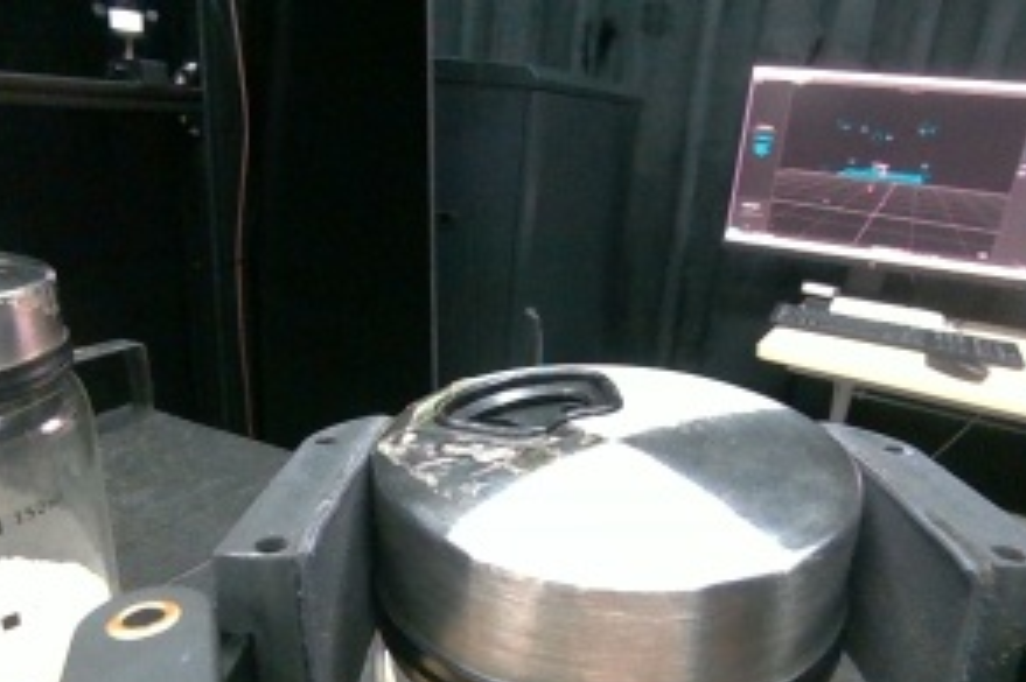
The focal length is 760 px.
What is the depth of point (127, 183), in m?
1.12
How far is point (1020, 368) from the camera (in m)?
1.18
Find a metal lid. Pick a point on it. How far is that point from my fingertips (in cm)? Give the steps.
Where the fingertips would meet: at (591, 463), depth ~ 11.2 cm
Metal lid: at (618, 512), depth ~ 7.8 cm
Ahead = object depth - fingertip depth = 7.8 - 11.2 = -3.4 cm
Right of the fingertips ~ 0.0 cm
Down from the fingertips ~ 0.3 cm
Straight-line distance = sqrt(ahead**2 + right**2 + down**2) = sqrt((-3.4)**2 + 0.0**2 + 0.3**2) = 3.4 cm
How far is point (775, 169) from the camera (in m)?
1.57
